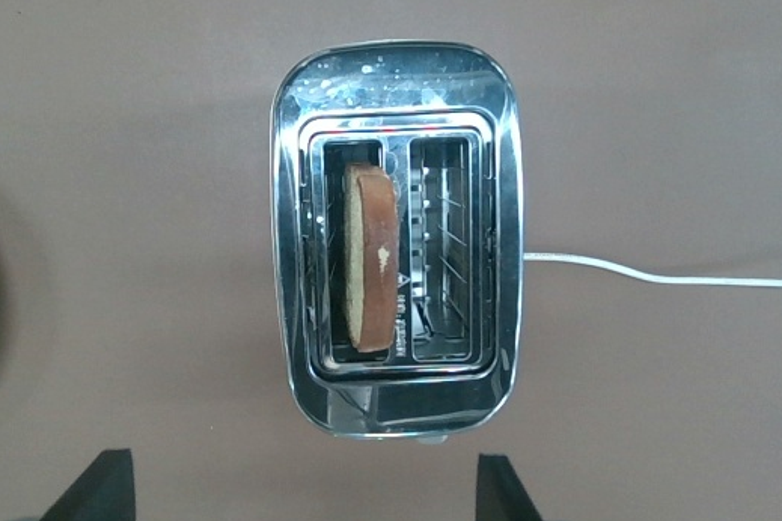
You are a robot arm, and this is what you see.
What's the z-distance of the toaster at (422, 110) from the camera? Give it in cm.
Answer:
That's 34.5 centimetres.
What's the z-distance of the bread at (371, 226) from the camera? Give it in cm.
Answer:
That's 30.4 centimetres.
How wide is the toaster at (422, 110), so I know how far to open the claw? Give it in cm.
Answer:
Best guess: 15.4 centimetres.
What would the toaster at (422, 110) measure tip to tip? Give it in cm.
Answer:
It measures roughly 24.6 centimetres.
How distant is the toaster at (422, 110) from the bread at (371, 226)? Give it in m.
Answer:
About 0.088 metres, straight-line.
